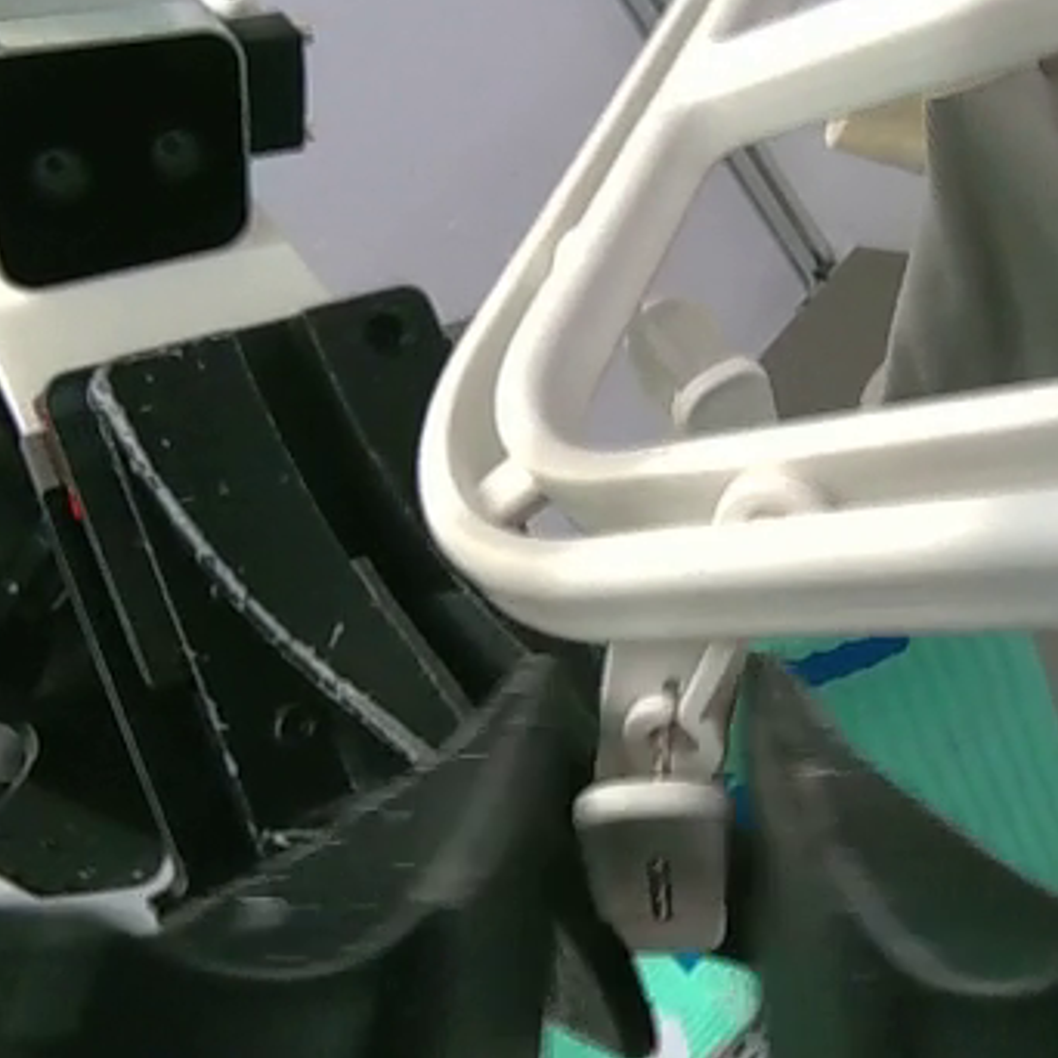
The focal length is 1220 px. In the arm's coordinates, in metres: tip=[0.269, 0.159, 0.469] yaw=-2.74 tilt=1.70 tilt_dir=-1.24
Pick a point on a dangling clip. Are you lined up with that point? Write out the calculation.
Dangling clip: pixel (675, 842)
Where the gripper would land if it went straight down: below the picture
Offset right in the picture: about 0.002 m
Offset up in the picture: about -0.024 m, ignoring height (the point only appears above the landing spot because of the viewpoint)
Picture right, in the arm's axes = (cos(yaw), sin(yaw)) = (cos(-2.74), sin(-2.74)) = (-0.920, -0.391)
Picture up, in the arm's axes = (-sin(yaw), cos(yaw)) = (0.391, -0.920)
Move = offset right * picture right + offset up * picture up = 0.002 * (-0.920, -0.391) + (-0.024) * (0.391, -0.920) = (-0.011, 0.021) m
New position = tip + move = (0.269, 0.159) + (-0.011, 0.021) = (0.258, 0.180) m
Length of the move = sqrt((-0.011)^2 + 0.021^2) = 0.024 m
Lined up (within 0.02 m)? 0.024 >= 0.02, so no
